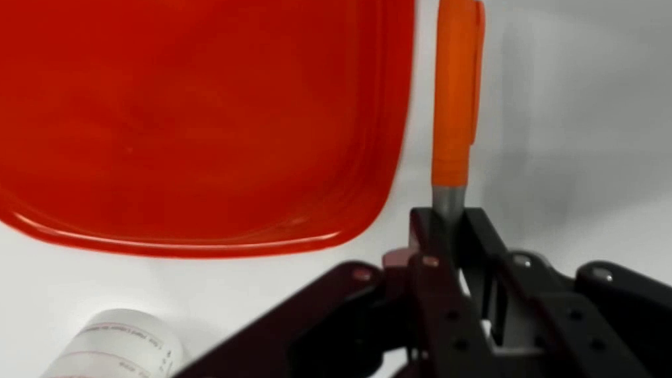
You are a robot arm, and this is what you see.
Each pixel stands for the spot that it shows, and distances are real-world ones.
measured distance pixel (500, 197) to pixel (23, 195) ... 26.9 centimetres
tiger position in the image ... not in this picture
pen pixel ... (453, 80)
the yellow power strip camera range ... yellow power strip not found
